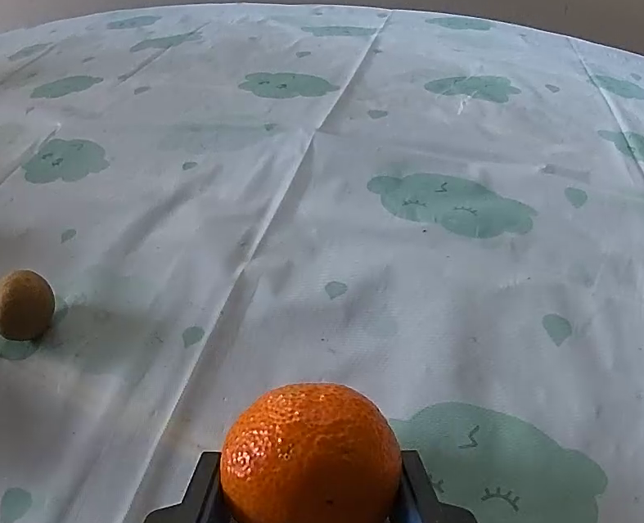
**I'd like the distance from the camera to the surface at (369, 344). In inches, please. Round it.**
It's about 6 inches away.

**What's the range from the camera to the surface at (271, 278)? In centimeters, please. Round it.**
Roughly 18 centimeters from the viewpoint.

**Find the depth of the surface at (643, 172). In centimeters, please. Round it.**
Looks like 24 centimeters.

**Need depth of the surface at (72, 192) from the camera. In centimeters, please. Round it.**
The camera is 23 centimeters from the surface at (72, 192).

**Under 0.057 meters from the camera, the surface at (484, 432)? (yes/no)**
No.

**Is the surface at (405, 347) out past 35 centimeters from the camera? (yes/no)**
No.

